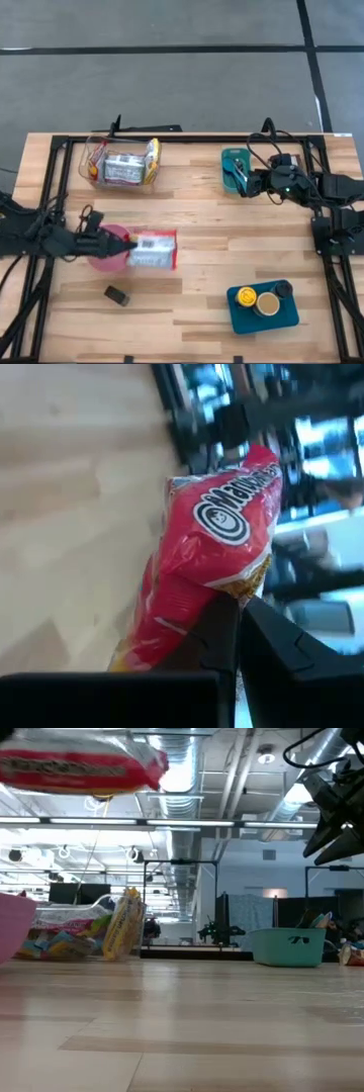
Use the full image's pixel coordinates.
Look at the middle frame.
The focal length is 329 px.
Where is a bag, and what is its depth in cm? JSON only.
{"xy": [209, 561], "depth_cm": 9.6}
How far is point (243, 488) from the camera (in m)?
0.12
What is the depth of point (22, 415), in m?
0.32
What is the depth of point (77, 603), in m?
0.34
